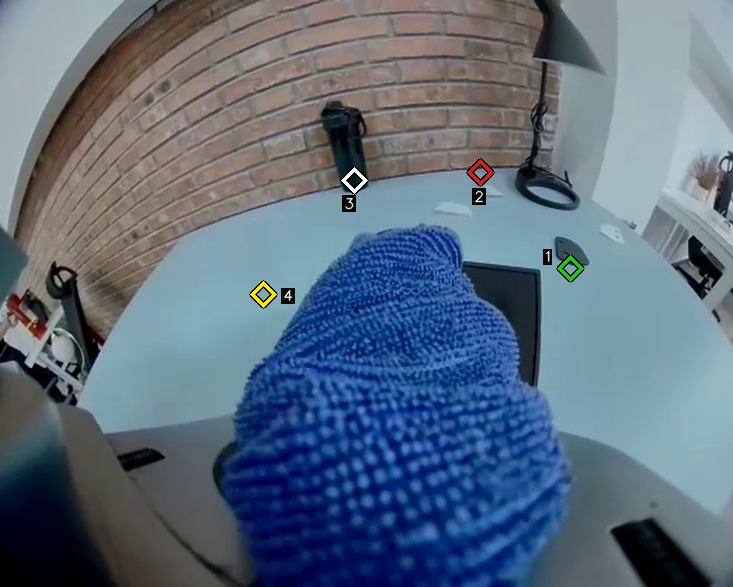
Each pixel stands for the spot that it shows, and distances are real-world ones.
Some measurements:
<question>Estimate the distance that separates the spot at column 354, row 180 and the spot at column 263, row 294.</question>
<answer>approximately 0.361 meters</answer>
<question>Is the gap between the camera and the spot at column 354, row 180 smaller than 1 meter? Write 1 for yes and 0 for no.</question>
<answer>1</answer>
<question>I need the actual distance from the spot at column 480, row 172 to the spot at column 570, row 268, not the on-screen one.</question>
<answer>approximately 0.409 meters</answer>
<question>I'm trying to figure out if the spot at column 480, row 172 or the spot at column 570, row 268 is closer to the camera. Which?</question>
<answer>the spot at column 570, row 268</answer>
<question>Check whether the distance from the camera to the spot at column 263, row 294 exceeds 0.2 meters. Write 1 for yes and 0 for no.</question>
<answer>1</answer>
